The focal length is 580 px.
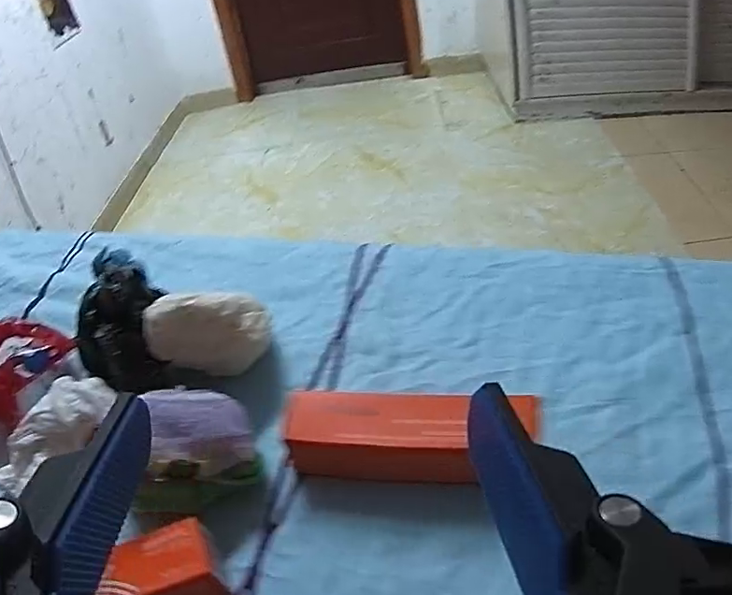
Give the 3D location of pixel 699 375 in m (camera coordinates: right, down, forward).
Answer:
(0.146, 0.036, 0.219)

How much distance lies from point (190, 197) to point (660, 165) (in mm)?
1639

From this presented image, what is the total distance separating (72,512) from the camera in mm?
77

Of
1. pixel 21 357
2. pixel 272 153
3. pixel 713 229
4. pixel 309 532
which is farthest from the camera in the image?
pixel 272 153

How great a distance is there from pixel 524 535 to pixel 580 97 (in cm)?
218.6

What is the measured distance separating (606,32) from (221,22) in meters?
1.66

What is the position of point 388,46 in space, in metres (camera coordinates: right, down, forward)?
(0.122, -1.148, 2.467)

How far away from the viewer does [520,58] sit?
1.89m

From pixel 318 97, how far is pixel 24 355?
2425mm

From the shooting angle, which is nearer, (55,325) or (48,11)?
(55,325)

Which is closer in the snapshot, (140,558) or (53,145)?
(140,558)

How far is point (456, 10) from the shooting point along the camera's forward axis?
7.633 feet

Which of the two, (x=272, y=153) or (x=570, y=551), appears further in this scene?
(x=272, y=153)

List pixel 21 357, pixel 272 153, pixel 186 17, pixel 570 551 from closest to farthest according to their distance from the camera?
pixel 570 551, pixel 21 357, pixel 272 153, pixel 186 17

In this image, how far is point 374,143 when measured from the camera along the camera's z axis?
6.809 ft

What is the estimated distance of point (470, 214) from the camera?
1.65 m

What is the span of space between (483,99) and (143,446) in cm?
236.8

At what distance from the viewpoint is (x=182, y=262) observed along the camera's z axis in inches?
12.98

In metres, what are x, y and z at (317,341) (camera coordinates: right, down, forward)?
(-0.023, 0.021, 0.270)

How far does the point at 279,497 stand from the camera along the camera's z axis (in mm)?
209

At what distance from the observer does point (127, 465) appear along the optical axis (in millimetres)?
98

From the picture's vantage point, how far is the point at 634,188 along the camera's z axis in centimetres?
163.2

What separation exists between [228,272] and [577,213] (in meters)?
1.46
